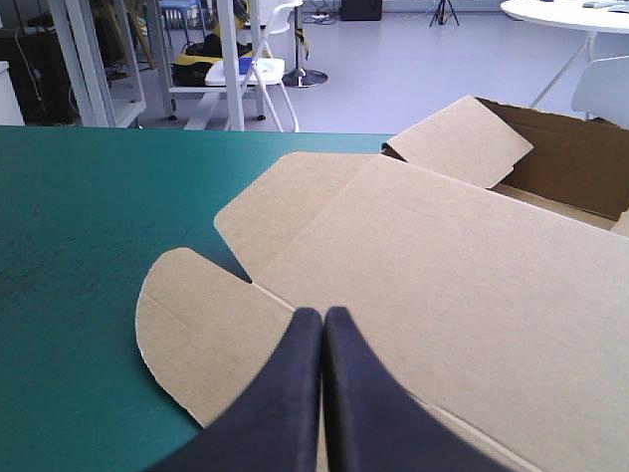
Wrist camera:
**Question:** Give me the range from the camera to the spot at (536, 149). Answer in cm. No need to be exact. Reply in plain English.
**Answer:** From the lens, the spot at (536, 149) is about 56 centimetres away.

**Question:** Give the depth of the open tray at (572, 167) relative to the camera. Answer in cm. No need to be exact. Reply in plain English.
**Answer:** The picture puts the open tray at (572, 167) at a depth of 54 centimetres.

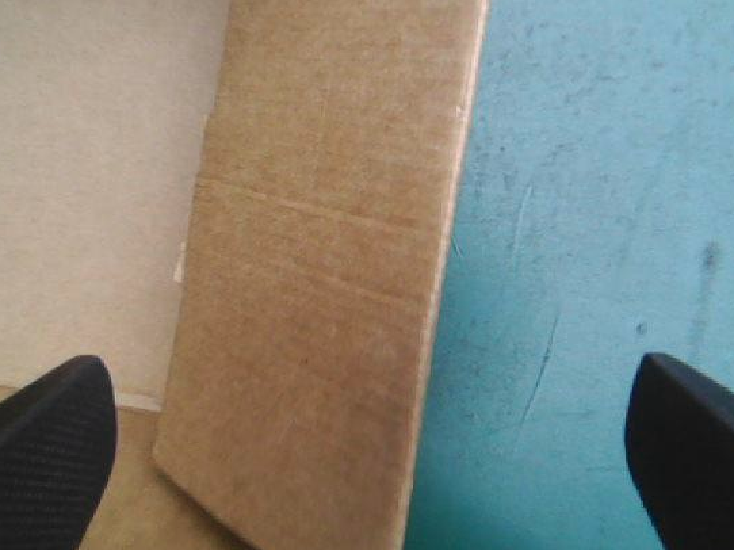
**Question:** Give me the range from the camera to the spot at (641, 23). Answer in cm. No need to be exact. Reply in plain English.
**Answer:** From the lens, the spot at (641, 23) is about 26 centimetres away.

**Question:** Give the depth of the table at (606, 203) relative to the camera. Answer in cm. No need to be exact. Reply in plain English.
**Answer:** The picture puts the table at (606, 203) at a depth of 26 centimetres.

